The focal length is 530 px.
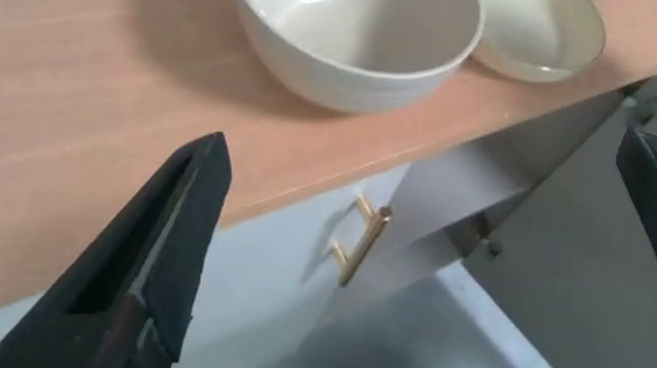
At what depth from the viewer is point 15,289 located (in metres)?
0.238

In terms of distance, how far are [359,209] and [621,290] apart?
54.8 cm

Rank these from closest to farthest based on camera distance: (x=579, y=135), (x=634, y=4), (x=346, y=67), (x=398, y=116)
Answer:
(x=346, y=67)
(x=398, y=116)
(x=634, y=4)
(x=579, y=135)

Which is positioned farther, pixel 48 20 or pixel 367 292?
pixel 367 292

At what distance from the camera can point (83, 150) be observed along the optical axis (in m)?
0.269

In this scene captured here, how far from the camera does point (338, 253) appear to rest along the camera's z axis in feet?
1.613

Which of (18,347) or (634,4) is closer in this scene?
(18,347)

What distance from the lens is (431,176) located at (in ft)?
2.548

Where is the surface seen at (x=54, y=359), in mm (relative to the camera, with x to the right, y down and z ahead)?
(-34, 22, 71)

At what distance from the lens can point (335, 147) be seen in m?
0.309

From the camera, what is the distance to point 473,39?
286 millimetres

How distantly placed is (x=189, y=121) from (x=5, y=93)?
0.276 feet

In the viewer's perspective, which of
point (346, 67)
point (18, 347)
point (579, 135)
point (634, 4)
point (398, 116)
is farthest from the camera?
point (579, 135)

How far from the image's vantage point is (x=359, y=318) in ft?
3.375

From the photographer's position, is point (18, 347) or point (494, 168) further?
point (494, 168)

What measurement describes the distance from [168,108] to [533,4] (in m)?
0.315

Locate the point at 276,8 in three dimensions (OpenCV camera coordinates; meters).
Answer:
(-0.031, -0.108, 0.329)

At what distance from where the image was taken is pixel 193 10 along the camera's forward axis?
326 mm

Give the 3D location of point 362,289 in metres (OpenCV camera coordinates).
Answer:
(0.070, 0.204, 1.041)

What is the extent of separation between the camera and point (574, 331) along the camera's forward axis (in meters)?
0.871

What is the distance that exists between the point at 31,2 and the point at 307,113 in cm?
15.6

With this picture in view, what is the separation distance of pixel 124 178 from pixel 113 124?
0.100ft

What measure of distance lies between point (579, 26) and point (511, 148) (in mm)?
419
